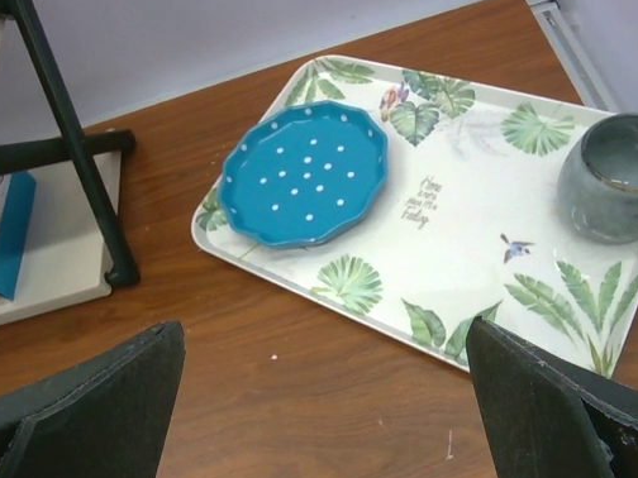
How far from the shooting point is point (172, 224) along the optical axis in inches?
23.77

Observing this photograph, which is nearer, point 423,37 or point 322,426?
point 322,426

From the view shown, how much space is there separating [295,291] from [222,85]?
14.12 inches

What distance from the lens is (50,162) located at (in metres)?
0.507

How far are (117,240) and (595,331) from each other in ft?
1.589

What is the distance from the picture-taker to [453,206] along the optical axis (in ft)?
1.659

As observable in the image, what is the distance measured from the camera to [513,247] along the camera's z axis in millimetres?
468

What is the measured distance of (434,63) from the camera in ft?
2.045

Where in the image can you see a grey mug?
(622, 175)

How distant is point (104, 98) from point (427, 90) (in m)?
0.472

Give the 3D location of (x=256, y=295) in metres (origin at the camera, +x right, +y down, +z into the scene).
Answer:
(-0.066, 0.060, 0.522)

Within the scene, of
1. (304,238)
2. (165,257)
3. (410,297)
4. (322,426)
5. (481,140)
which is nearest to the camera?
(322,426)

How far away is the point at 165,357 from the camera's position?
13.3 centimetres

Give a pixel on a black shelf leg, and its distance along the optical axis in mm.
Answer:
(66, 137), 525 mm

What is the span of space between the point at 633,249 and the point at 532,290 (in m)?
0.097

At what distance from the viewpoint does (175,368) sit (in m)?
0.142

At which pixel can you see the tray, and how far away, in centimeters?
[470,257], 47.4 centimeters

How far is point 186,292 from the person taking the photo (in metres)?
0.548

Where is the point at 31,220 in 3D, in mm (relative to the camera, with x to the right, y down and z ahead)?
(-365, -23, 634)

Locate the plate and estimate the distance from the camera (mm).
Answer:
[306, 172], 566 mm

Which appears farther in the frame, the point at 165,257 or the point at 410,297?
the point at 165,257
